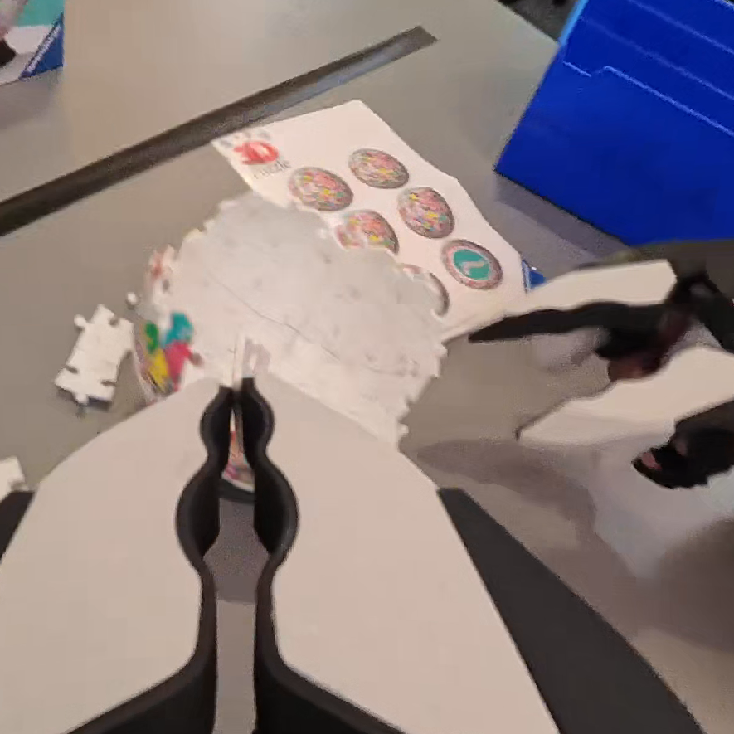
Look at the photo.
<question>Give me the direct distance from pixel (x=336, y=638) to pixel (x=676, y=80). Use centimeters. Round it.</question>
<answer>70 cm</answer>
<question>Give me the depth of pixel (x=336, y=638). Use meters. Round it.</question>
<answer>0.07 m</answer>
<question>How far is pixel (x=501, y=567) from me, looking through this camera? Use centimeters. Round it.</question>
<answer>8 cm</answer>
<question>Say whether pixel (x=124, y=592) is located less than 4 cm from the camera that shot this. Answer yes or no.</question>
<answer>No</answer>
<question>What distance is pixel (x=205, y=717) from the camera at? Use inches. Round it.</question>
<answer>3 in</answer>
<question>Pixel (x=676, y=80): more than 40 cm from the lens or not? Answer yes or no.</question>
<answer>Yes</answer>
